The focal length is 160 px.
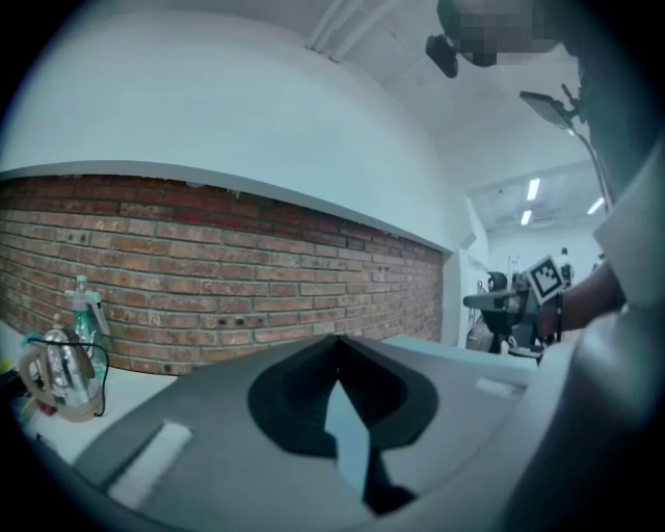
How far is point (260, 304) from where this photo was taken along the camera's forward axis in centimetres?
52.5

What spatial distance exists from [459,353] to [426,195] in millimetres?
1118

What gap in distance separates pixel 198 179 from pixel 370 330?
1002 mm

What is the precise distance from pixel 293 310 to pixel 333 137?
761 mm

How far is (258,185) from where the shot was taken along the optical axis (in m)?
0.445

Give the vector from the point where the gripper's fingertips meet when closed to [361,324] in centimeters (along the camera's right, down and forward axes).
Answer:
(13.7, 27.2, 67.6)

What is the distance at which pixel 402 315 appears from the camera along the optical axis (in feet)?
3.324

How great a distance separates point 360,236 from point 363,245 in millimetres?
53

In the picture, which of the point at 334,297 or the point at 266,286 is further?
the point at 334,297

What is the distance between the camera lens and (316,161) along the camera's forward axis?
53.9 cm

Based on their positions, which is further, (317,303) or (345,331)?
(345,331)

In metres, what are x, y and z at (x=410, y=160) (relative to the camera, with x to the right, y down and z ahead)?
(0.603, -0.794, 1.029)

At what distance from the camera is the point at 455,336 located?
1.365 m

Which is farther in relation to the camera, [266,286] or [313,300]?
[313,300]

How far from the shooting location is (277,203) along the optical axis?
585mm

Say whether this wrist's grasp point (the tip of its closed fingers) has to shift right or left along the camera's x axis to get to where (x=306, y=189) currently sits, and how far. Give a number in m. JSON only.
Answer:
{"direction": "left", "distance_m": 0.102}

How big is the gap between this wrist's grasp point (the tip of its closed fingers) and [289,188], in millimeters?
493

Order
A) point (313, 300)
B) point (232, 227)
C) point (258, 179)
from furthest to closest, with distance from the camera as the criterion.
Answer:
point (313, 300) → point (232, 227) → point (258, 179)

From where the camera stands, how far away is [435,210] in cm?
120.1

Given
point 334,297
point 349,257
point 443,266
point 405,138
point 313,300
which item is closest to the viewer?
point 313,300

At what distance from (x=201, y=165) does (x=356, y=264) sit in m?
0.740

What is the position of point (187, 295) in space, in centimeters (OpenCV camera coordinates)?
(-46.4, 10.6, 39.1)

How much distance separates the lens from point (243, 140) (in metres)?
0.390

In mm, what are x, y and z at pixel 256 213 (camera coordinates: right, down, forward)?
(-286, -182, 537)

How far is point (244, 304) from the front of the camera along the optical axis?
0.494 m

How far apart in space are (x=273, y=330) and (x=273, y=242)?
33.2 cm

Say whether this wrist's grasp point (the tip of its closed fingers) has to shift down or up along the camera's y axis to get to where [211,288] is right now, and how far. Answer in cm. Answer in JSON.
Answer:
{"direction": "down", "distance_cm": 3.1}
